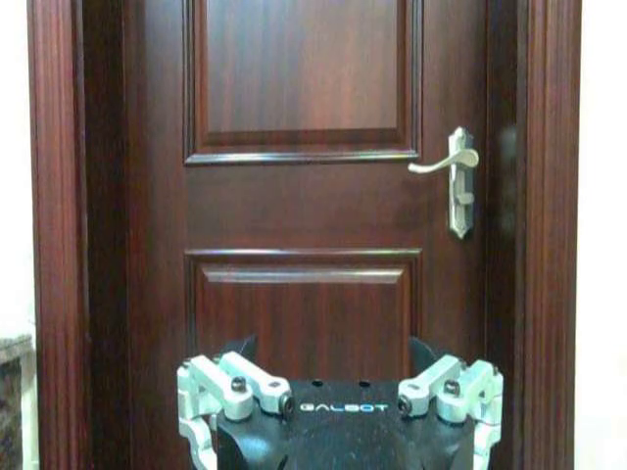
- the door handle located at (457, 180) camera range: 55.1 centimeters.
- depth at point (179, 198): 58.9 centimeters.
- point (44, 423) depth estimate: 49.0 centimeters.
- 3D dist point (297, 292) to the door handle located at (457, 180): 32.0 centimeters.
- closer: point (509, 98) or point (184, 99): Point (509, 98).
